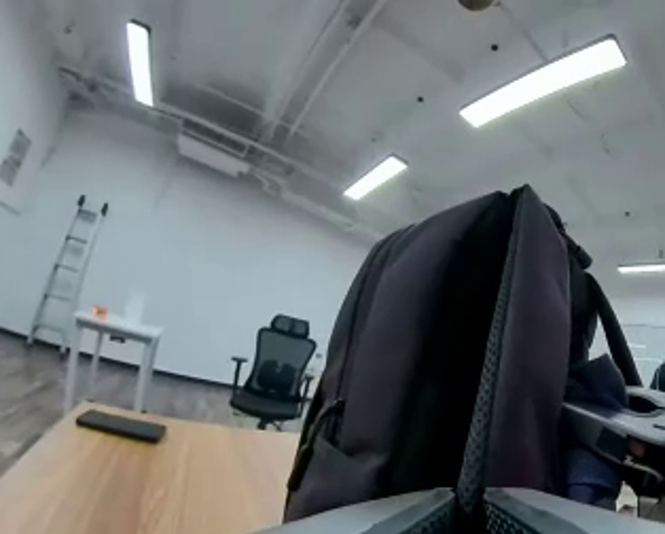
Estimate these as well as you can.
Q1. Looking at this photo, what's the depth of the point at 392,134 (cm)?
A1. 406.6

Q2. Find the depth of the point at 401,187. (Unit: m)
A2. 5.300

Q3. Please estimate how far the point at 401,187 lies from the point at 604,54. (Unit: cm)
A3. 408.4

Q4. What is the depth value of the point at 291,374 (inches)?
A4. 108.4

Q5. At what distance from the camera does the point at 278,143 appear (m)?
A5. 4.788

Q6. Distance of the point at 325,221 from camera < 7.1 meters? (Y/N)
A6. Y

